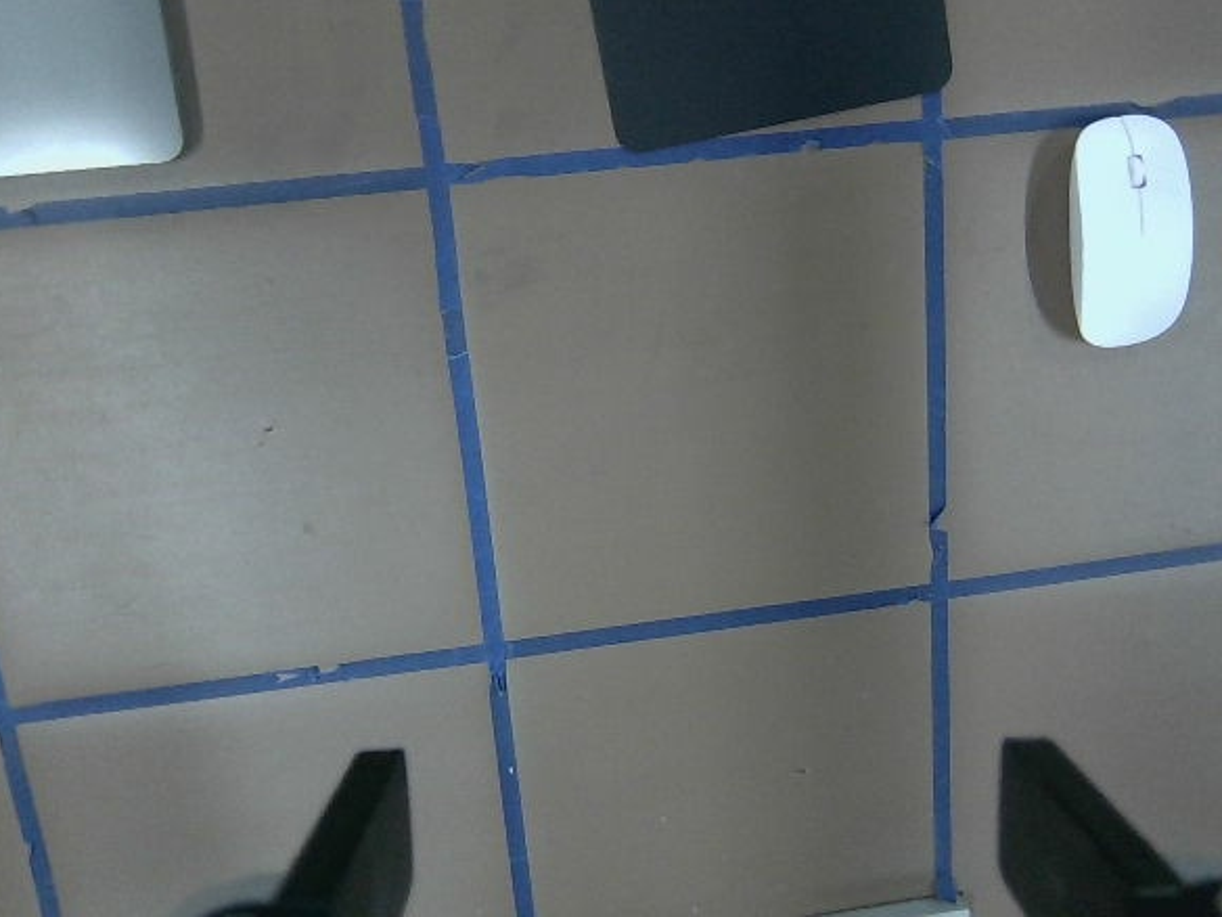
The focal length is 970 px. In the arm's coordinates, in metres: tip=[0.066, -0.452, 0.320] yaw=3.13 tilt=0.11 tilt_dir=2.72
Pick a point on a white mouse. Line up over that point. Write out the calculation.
White mouse: pixel (1130, 199)
Spot straight below the gripper: (582, 429)
Offset right in the image ≈ 0.265 m
Offset up in the image ≈ 0.106 m
Image right, in the arm's axes = (cos(yaw), sin(yaw)) = (cos(3.13), sin(3.13)) = (-1.000, 0.012)
Image up, in the arm's axes = (-sin(yaw), cos(yaw)) = (-0.012, -1.000)
Move = offset right × image right + offset up × image up = 0.265 × (-1.000, 0.012) + 0.106 × (-0.012, -1.000) = (-0.266, -0.103) m
Goal = tip + move = (0.066, -0.452) + (-0.266, -0.103) = (-0.200, -0.555) m
Distance to move = √((-0.266)² + (-0.103)²) = 0.285 m
Lined up to begin with (within 0.02 m)? 0.285 ≥ 0.02, so no
